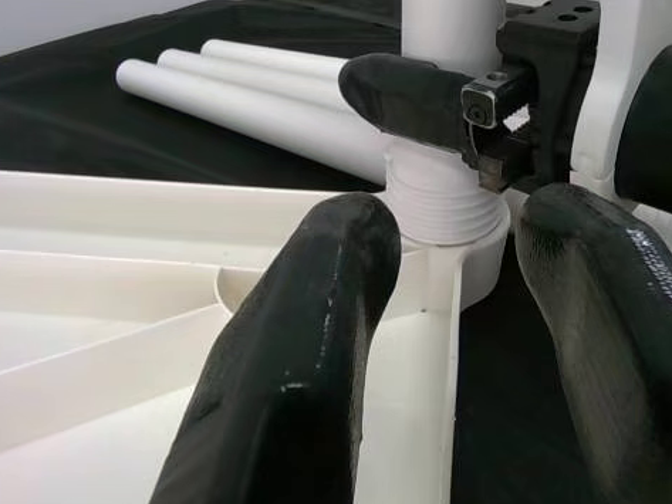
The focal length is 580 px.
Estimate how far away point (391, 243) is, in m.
0.094
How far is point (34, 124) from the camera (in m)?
0.366
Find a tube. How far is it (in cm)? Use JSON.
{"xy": [337, 139], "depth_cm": 29.7}
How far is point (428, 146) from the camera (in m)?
0.199
